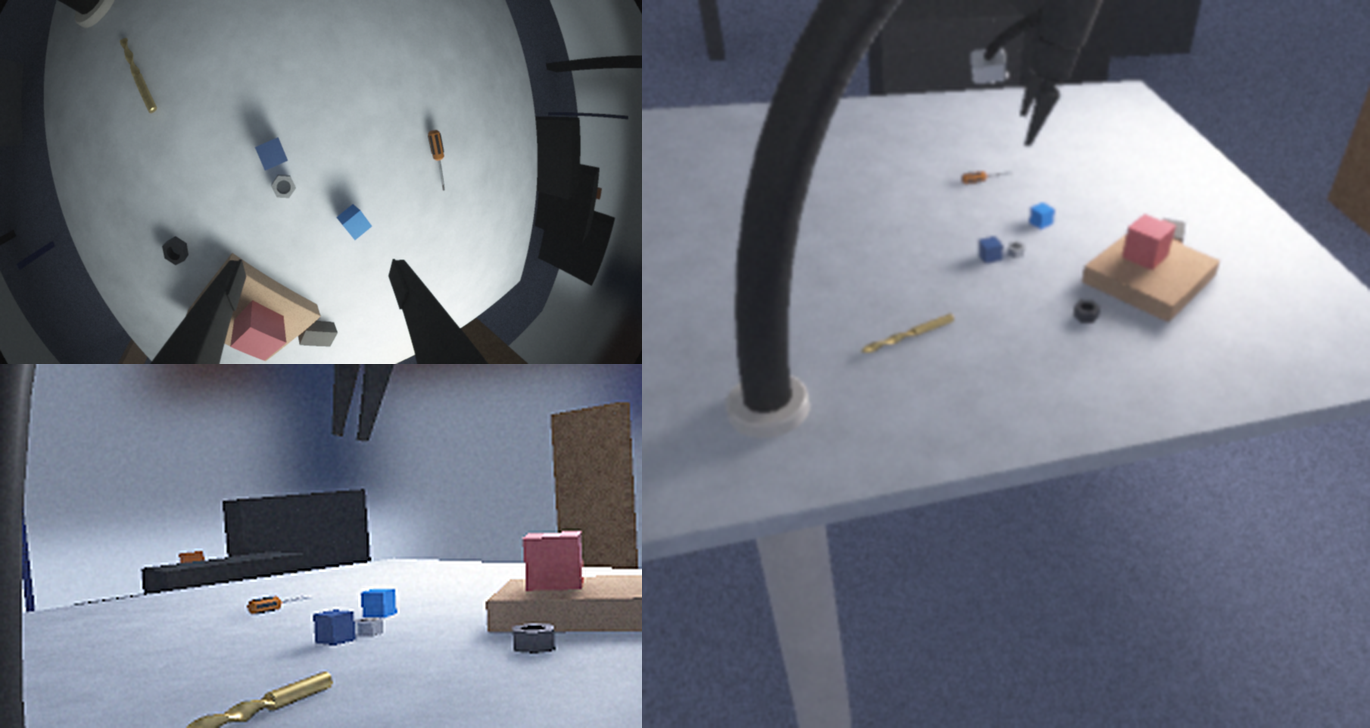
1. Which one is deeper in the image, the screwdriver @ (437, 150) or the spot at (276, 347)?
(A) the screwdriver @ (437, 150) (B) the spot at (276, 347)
(A) the screwdriver @ (437, 150)
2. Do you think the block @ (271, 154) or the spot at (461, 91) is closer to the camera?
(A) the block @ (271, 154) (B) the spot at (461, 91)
(A) the block @ (271, 154)
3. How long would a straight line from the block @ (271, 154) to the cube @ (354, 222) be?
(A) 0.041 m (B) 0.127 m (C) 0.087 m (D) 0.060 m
(B) 0.127 m
